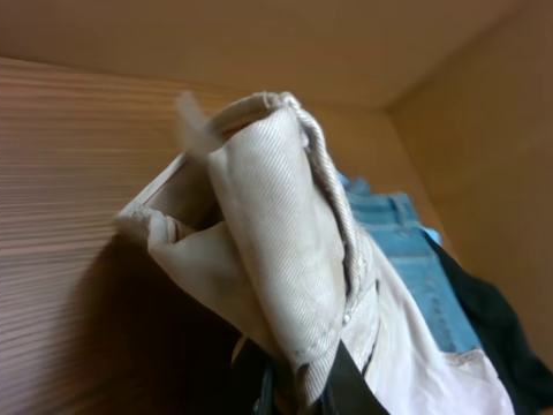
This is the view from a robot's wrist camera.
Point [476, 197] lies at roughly 51.2 cm from the camera.
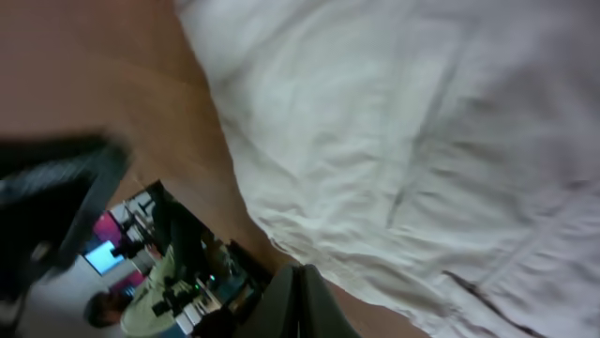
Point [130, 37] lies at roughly 44.5 cm from the camera.
